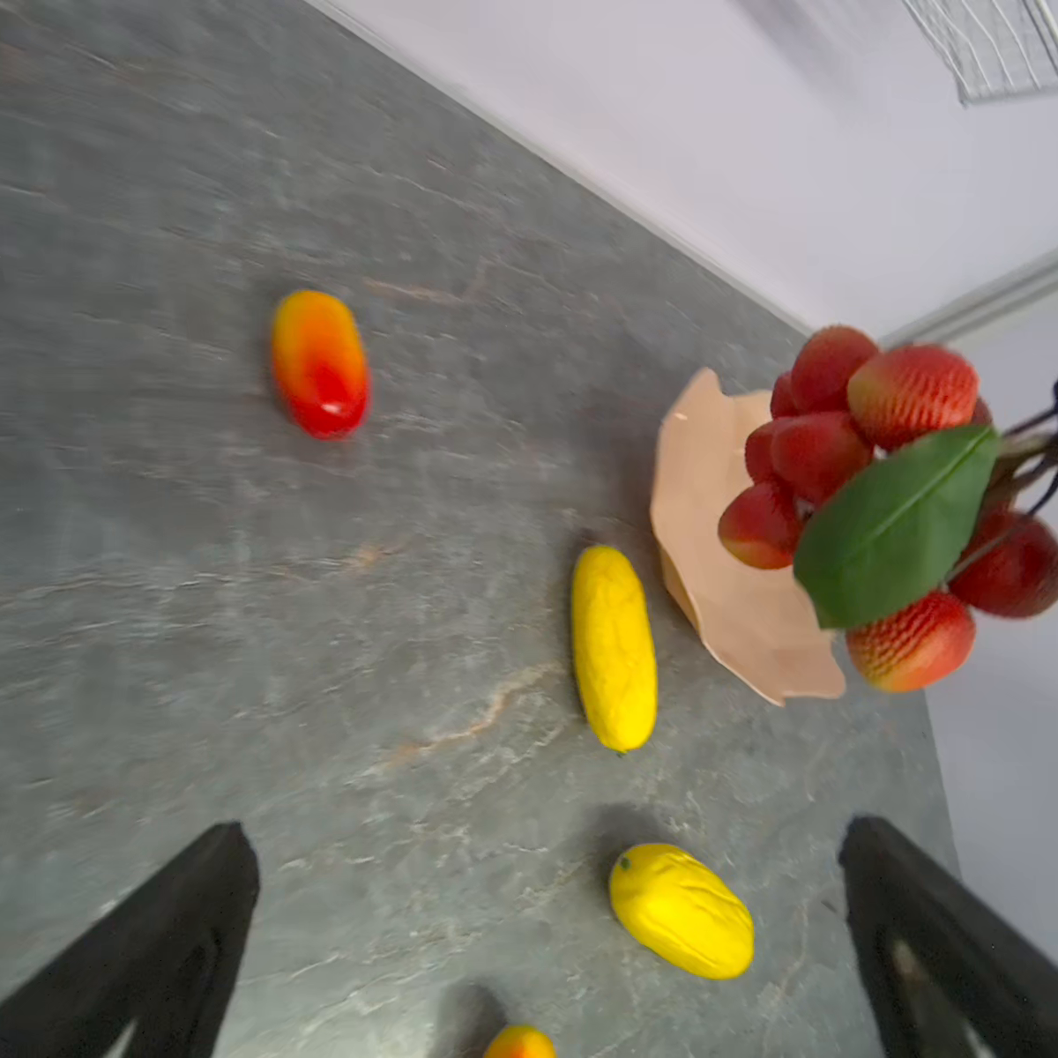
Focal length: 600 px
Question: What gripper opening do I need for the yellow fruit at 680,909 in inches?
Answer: roughly 2.1 inches

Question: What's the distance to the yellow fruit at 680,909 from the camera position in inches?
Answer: roughly 13.1 inches

